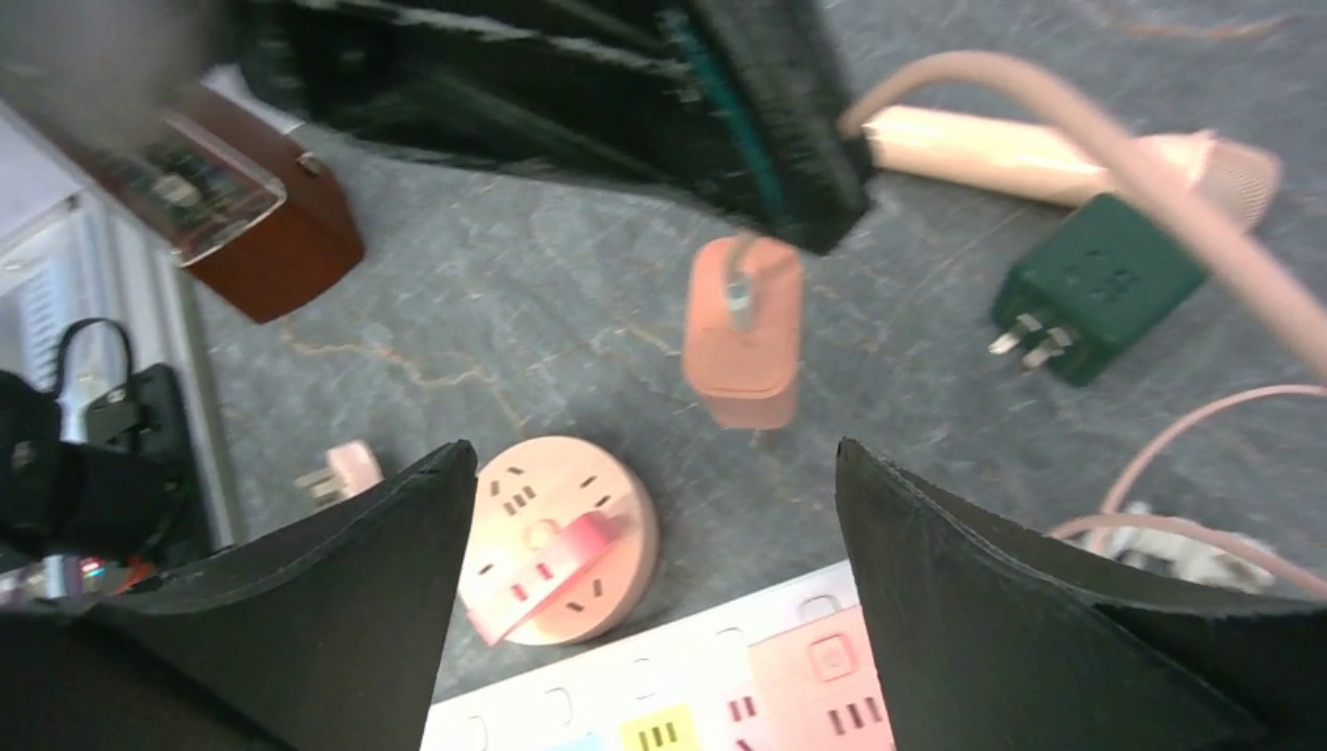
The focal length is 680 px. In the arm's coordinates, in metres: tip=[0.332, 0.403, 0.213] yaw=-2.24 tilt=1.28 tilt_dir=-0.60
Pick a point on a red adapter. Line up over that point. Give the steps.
Red adapter: pixel (812, 665)
Where the gripper would land: (744, 563)
Gap right in the image ≈ 0.030 m
Gap up in the image ≈ -0.045 m
Image right, in the arm's axes = (cos(yaw), sin(yaw)) = (cos(-2.24), sin(-2.24)) = (-0.620, -0.784)
Image up, in the arm's axes = (-sin(yaw), cos(yaw)) = (0.784, -0.620)
Move = gap right · image right + gap up · image up = 0.030 · (-0.620, -0.784) + (-0.045) · (0.784, -0.620) = (-0.054, 0.004) m
Goal = tip + move = (0.332, 0.403) + (-0.054, 0.004) = (0.278, 0.407) m
Length of the move = √((-0.054)² + 0.004²) = 0.054 m
Lined up before moving (within 0.02 m)? 0.054 ≥ 0.02, so no
